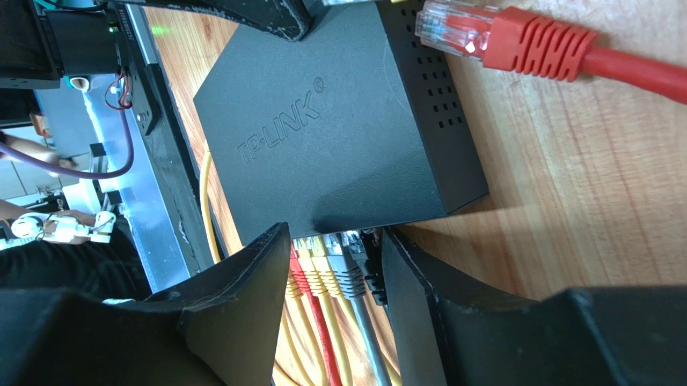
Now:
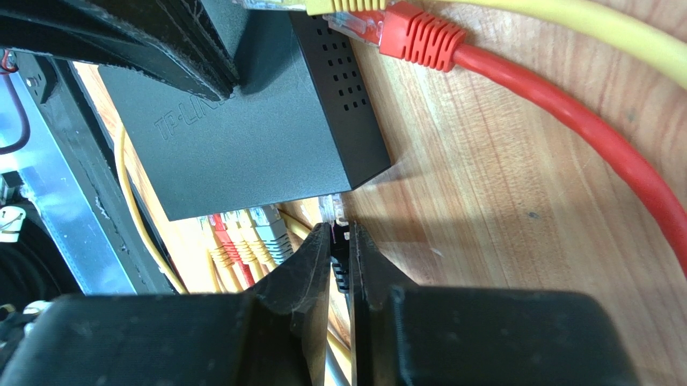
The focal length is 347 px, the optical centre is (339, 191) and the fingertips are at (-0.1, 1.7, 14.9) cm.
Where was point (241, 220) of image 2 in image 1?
[314, 247]
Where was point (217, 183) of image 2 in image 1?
[293, 207]
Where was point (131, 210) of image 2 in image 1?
[209, 237]
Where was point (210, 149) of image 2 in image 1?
[289, 172]
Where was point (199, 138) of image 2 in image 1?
[279, 161]
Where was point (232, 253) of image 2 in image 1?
[301, 283]
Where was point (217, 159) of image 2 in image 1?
[295, 182]
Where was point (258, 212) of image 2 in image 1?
[332, 240]
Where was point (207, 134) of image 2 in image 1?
[287, 157]
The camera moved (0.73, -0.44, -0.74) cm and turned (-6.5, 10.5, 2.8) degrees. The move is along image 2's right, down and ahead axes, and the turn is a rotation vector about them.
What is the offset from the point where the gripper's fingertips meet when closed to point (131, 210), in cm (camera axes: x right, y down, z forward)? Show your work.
Same point in image 1: (209, 237)
Lens distortion: small
Corrected for the turn = (209, 237) rotated by (6.5, -10.5, -2.8) degrees = (134, 208)
Parallax in x = 134 - 131 = 3 px, too small to triangulate
Depth ~ 30.9 cm
Right of the camera ~ -18.7 cm
Down from the camera ~ 1.7 cm
Offset = (right, down, depth) - fingertips = (-18.7, 1.7, 30.9) - (-0.1, 1.7, 14.9) = (-18.6, 0.0, 16.0) cm
Is that point where the fingertips would close? no
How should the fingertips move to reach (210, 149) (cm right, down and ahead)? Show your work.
Same point in image 1: (289, 172)
Lens distortion: small, but there's too little parallax to triangulate reliably
Depth ~ 15.7 cm
Right of the camera = (x - centre x) * depth / focal length = (210 - 339) * 15.7 / 347 = -5.8 cm
Down from the camera = (y - centre y) * depth / focal length = (149 - 191) * 15.7 / 347 = -1.9 cm
Offset = (right, down, depth) - fingertips = (-5.8, -1.9, 15.7) - (-0.1, 1.7, 14.9) = (-5.7, -3.6, 0.8) cm
Is that point where the fingertips would close? no
